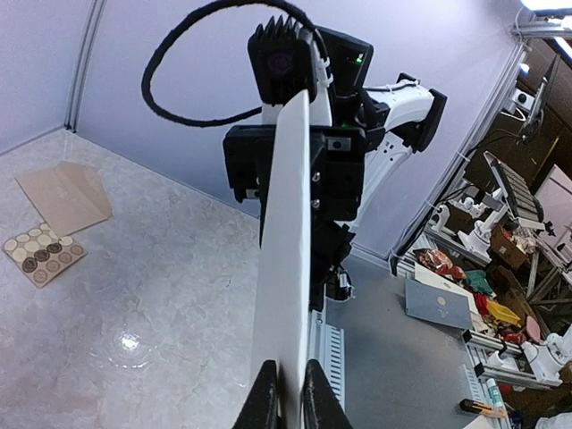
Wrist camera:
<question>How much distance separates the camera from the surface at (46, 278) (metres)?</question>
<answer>About 0.367 metres.</answer>
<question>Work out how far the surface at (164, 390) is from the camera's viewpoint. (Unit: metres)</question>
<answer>Depth: 0.337 metres.</answer>
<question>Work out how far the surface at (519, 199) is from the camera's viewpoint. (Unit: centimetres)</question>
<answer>Close to 60.6 centimetres.</answer>
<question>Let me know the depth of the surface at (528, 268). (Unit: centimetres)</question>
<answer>The camera is 288.5 centimetres from the surface at (528, 268).</answer>
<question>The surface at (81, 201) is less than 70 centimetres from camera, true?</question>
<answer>yes</answer>
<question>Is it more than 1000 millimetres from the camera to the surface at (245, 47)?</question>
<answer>no</answer>
